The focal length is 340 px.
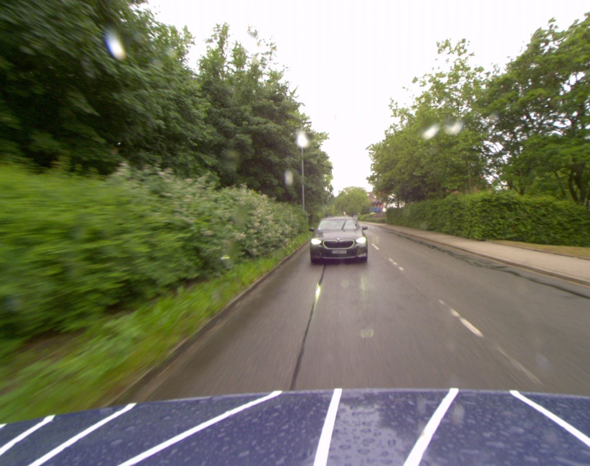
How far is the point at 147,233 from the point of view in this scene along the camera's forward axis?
18.9 feet

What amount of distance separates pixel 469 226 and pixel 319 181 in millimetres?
18470

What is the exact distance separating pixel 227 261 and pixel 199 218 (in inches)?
71.1

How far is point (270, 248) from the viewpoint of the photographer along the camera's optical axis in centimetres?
1169

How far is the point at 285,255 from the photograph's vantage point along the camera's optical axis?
42.3 feet

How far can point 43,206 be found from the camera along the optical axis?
15.5 ft

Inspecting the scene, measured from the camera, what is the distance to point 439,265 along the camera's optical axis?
1053cm

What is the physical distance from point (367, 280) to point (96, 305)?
236 inches

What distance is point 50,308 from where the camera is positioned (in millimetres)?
3902

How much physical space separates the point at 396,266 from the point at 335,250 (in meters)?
2.03

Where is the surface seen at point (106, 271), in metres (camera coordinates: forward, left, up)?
(4.59, 2.26, -0.47)

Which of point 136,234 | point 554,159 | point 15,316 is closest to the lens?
point 15,316

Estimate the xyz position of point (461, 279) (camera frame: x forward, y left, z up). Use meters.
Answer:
(8.30, -4.26, -1.19)

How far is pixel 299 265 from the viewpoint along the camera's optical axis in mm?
11797

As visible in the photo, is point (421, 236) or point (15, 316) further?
point (421, 236)

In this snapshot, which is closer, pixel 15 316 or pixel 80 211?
pixel 15 316

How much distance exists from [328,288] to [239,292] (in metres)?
2.01

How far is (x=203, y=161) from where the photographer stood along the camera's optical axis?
1675 cm

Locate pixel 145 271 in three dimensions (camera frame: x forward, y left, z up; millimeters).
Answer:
(5416, 2139, -549)

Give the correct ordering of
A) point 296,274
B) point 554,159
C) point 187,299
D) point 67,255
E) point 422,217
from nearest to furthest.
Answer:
point 67,255, point 187,299, point 296,274, point 554,159, point 422,217

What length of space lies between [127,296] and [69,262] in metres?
0.93

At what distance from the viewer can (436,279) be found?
8.36m

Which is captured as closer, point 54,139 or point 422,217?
point 54,139
